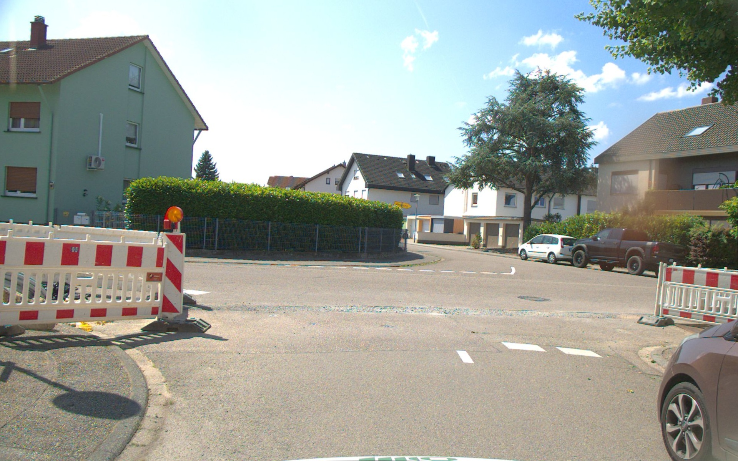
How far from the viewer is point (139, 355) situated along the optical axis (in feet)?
23.3

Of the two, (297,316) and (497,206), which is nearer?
(297,316)

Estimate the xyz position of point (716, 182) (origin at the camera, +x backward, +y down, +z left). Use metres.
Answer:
(-37.01, -2.54, -20.38)

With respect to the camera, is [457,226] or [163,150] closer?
[163,150]

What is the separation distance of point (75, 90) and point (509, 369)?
26.1 m

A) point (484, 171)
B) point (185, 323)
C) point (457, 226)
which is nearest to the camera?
point (185, 323)

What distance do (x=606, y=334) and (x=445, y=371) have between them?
4.53m

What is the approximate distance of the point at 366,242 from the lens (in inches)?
1044

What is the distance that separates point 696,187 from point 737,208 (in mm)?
10652

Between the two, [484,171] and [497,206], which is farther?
[497,206]

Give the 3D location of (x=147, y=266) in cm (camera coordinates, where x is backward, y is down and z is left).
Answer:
(-806, 49, 295)

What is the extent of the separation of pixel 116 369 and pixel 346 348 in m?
2.65

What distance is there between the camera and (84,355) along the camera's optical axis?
7.00 metres

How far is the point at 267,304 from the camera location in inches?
425

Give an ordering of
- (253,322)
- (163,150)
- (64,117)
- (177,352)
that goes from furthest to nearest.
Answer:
(163,150)
(64,117)
(253,322)
(177,352)

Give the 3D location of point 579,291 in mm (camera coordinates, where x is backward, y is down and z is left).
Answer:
(-15866, 1562, -5224)

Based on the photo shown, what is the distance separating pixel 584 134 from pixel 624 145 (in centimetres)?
314

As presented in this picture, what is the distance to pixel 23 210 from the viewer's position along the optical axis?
27162mm

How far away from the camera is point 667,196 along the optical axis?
125ft

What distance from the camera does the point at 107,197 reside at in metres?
29.6

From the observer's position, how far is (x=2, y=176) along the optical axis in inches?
1084

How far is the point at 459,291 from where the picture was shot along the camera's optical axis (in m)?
14.3

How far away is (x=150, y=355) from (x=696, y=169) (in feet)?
127
